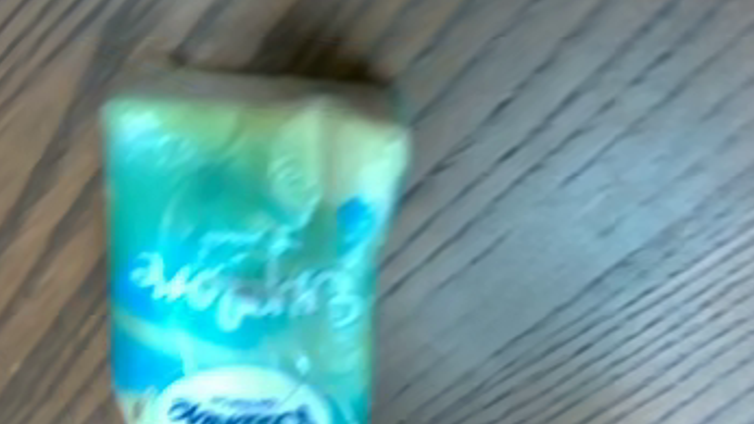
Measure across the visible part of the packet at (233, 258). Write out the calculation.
True span ≈ 4.7 cm
Edge pixels: (109, 249), (373, 270)
Span in pixels = √((373 - 109)² + (270 - 249)²) = 265 px
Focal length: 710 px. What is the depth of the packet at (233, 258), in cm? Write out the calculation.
Depth = focal length × true span / span in pixels = 710 × 4.7 / 265 = 12.6 cm
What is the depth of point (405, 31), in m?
0.133
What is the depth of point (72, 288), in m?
0.160
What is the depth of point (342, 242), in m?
0.122
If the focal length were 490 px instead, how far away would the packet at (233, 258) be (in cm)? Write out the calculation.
Depth = focal length × true span / span in pixels = 490 × 4.7 / 265 = 8.7 cm
